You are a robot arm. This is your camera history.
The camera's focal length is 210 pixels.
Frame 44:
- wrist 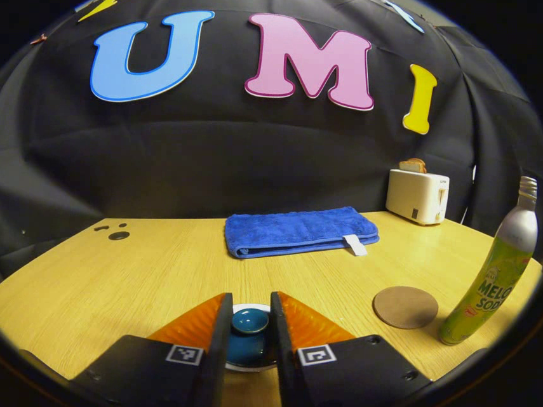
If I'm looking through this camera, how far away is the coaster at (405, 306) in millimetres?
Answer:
174
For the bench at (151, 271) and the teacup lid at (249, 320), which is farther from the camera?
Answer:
bench
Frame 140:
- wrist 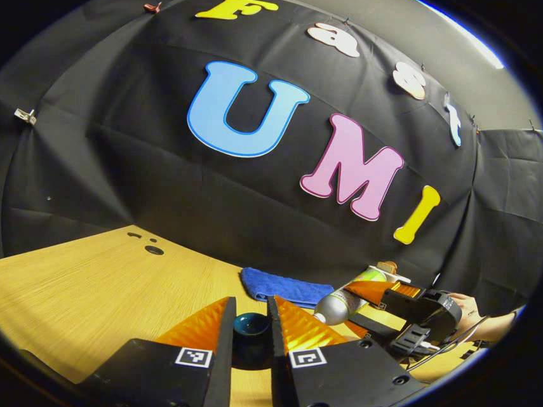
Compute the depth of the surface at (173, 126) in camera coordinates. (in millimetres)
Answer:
530
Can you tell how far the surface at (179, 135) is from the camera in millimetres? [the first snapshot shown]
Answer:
430
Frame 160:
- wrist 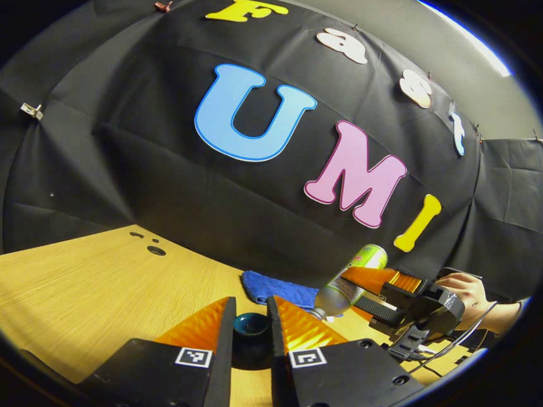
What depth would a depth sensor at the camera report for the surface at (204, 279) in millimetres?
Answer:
472
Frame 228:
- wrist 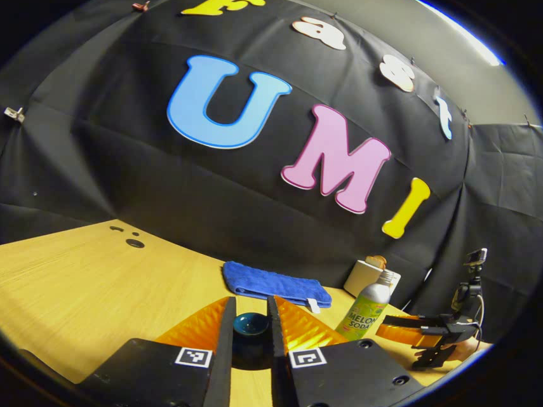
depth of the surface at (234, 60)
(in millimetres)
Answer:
519
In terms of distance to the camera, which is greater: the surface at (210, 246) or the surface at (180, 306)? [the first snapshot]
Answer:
surface at (210, 246)
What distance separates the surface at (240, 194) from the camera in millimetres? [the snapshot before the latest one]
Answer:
626
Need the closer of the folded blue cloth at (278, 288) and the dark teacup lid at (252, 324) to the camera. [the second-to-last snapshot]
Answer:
dark teacup lid
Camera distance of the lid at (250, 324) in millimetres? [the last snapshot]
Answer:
105
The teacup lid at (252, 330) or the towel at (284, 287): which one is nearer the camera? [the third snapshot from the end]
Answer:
teacup lid
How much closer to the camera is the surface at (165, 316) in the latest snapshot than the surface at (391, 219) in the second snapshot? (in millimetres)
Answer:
482
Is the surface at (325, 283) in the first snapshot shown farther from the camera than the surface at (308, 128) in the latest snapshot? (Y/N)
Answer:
N
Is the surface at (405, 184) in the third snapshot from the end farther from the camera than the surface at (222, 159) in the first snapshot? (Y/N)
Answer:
Y
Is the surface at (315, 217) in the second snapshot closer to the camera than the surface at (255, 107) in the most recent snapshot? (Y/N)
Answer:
N
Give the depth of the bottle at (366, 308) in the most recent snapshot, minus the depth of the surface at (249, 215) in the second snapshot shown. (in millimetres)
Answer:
-369
